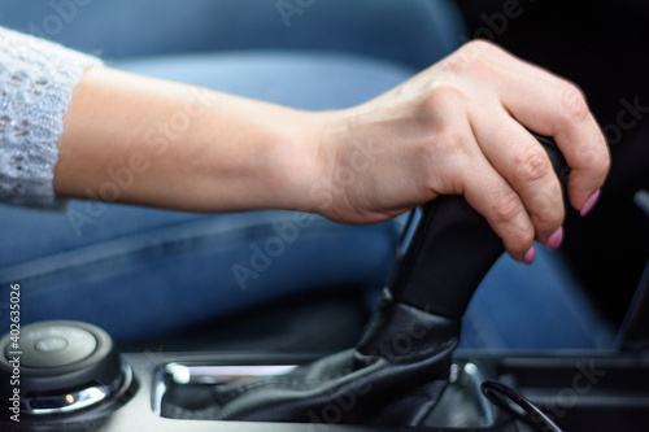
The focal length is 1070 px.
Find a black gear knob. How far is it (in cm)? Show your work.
Pixel: (452, 252)
Opposite edges: (404, 302), (553, 142)
Apparent span = sqrt((553 - 404)**2 + (302 - 142)**2) = 219 px
Physical span ~ 10.8 cm
Distance = focal length * physical span / apparent span = 1070 * 10.8 / 219 = 52.8 cm
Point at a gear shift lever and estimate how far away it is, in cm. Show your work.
Pixel: (390, 336)
Opposite edges: (210, 418), (565, 169)
Apparent span = sqrt((565 - 210)**2 + (418 - 169)**2) = 434 px
Physical span ~ 21.2 cm
Distance = focal length * physical span / apparent span = 1070 * 21.2 / 434 = 52.3 cm
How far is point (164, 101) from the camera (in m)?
0.593
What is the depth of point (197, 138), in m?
0.596
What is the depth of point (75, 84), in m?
0.579
